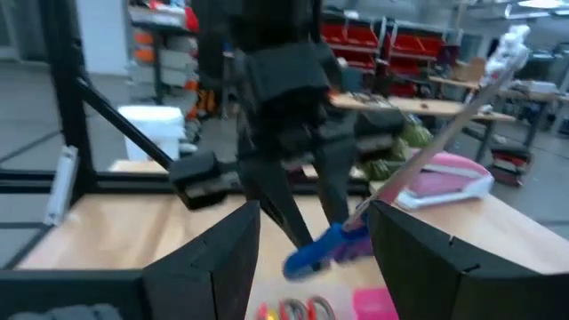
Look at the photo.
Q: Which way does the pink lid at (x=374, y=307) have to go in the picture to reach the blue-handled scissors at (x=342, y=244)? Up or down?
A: up
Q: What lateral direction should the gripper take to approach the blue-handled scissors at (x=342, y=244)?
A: right
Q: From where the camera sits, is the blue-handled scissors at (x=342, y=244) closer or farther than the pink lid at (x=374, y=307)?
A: closer
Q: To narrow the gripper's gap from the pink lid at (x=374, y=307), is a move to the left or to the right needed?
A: right
